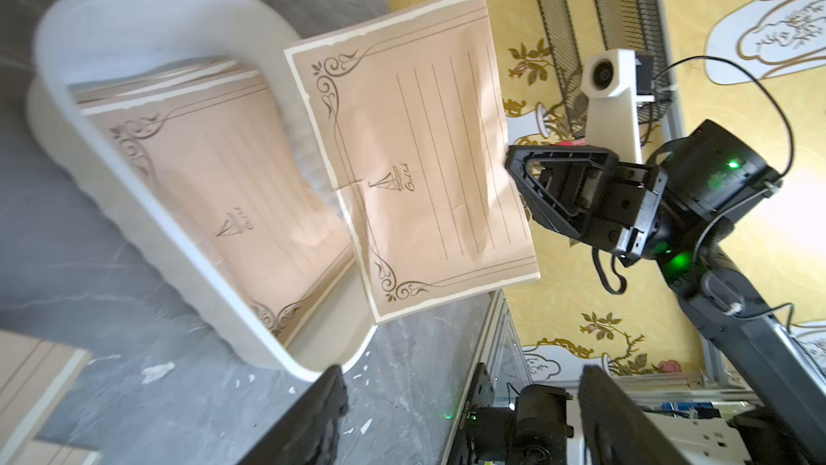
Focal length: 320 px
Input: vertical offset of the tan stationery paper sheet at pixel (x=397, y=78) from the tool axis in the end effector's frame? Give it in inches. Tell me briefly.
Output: Shift 2.5 in up.
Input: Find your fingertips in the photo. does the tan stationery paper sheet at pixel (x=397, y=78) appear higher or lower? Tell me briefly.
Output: In the photo, the tan stationery paper sheet at pixel (x=397, y=78) appears higher than the fingertips.
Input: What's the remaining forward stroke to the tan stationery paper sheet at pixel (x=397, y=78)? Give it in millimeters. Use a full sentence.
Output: The tan stationery paper sheet at pixel (x=397, y=78) lies ahead of the gripper tips, along the gripper axis, by 137 mm.
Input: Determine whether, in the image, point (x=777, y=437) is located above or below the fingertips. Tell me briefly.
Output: In the image, point (x=777, y=437) is below the fingertips.
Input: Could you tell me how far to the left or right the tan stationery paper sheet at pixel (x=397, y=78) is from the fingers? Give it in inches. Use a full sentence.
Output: The sideways correction needed to align the end effector with the tan stationery paper sheet at pixel (x=397, y=78) is 1.4 in to the left.
